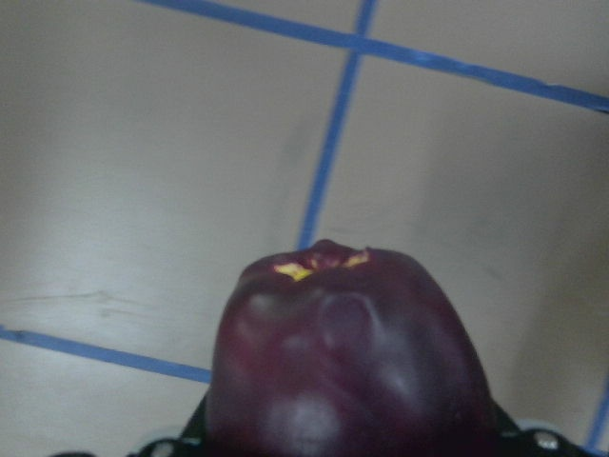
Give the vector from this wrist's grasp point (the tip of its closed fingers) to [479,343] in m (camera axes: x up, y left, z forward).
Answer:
(-0.022, -0.107, 0.146)

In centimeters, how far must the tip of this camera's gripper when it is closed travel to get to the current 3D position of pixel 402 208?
16.0

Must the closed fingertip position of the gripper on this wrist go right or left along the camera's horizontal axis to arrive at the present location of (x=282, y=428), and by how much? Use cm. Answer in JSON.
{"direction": "left", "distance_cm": 1.8}

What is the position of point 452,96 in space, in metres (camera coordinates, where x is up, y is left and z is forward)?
(0.085, -0.094, 0.285)

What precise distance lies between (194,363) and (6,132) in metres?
0.20

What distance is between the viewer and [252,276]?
6.06 inches

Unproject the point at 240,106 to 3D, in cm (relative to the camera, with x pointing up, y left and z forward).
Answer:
(7.9, 4.3, 28.5)

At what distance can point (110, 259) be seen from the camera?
0.975 feet

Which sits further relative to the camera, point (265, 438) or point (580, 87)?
point (580, 87)

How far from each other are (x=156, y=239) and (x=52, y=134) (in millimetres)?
95

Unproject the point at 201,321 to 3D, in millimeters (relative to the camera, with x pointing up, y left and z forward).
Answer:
(-63, 72, 303)

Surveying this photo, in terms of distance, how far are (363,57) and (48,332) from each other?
0.28m

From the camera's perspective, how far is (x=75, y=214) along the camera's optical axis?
0.963 ft

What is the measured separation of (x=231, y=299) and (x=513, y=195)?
0.22m

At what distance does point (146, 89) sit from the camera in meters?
0.28

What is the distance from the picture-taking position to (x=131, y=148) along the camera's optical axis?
28.8 centimetres

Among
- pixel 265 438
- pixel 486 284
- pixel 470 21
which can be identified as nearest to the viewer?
pixel 265 438

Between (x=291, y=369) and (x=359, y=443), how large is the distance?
0.03 metres

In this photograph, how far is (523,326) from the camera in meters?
0.30

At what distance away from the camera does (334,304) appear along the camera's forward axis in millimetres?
134

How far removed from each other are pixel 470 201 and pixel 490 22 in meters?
0.11

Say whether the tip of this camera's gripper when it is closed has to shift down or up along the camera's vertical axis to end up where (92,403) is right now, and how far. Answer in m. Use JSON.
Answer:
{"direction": "down", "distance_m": 0.065}

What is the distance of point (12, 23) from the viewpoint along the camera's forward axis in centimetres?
27.8

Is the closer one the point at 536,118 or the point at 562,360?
the point at 536,118

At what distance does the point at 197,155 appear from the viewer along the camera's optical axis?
28.9 cm

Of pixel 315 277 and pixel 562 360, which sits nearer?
pixel 315 277

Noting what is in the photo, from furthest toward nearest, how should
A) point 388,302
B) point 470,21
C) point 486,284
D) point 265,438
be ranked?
point 486,284 → point 470,21 → point 388,302 → point 265,438
